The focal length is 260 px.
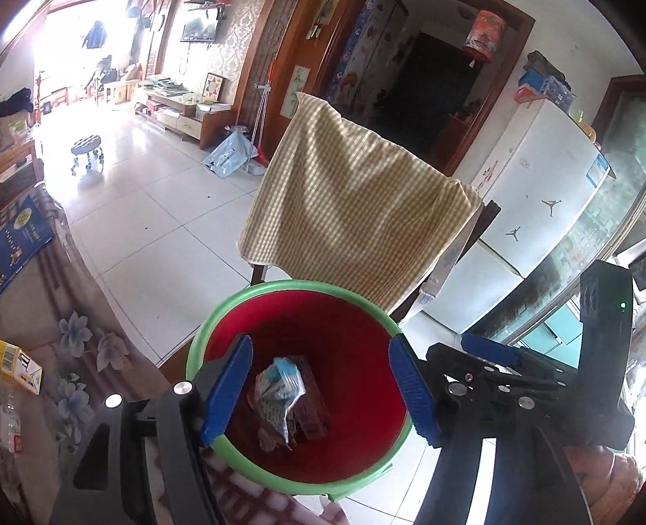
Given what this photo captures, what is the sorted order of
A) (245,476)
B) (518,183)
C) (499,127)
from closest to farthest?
(245,476), (518,183), (499,127)

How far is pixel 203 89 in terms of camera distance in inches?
82.36

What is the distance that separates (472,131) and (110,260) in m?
2.222

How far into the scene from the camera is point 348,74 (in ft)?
6.099

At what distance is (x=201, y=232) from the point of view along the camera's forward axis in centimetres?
135.7

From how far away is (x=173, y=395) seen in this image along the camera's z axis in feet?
0.225

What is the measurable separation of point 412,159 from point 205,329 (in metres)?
0.413

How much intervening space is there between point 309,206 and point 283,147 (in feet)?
0.425

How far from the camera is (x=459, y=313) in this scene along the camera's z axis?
55.16 inches

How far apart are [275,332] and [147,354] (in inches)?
32.55

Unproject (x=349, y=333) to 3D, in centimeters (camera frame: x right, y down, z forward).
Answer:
(3.6, 9.5, 33.5)

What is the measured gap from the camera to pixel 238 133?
6.090 ft

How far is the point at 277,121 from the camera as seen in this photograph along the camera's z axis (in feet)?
6.371

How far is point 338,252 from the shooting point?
1.677 ft

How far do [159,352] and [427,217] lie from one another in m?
1.036

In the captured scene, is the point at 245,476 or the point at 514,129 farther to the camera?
the point at 514,129

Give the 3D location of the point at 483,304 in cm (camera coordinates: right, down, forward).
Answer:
(95.7, 23.9, 129.0)

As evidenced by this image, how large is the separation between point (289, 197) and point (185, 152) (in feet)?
6.715

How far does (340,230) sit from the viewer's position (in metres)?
0.499

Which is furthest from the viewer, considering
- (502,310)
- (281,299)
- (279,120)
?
(279,120)

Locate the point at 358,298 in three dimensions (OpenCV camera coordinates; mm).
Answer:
(44, 45, 316)

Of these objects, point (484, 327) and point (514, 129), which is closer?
point (514, 129)
